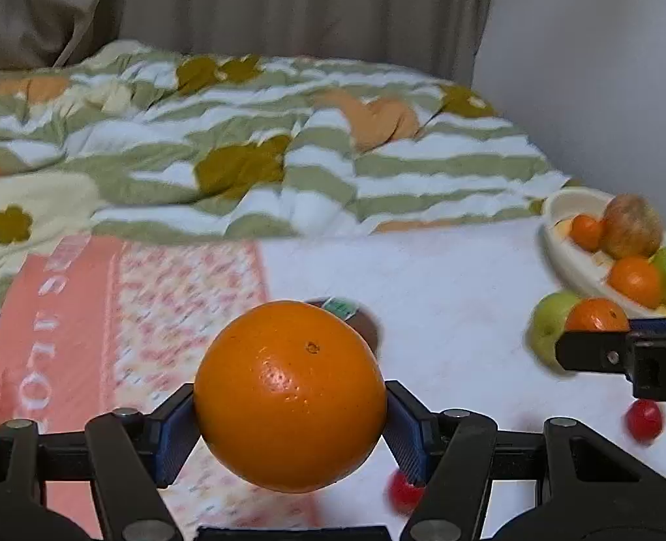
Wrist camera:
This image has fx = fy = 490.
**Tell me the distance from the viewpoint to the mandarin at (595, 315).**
207mm

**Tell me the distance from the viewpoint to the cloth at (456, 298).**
377mm

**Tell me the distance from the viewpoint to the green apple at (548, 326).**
323mm

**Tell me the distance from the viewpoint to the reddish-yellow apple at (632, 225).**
414mm

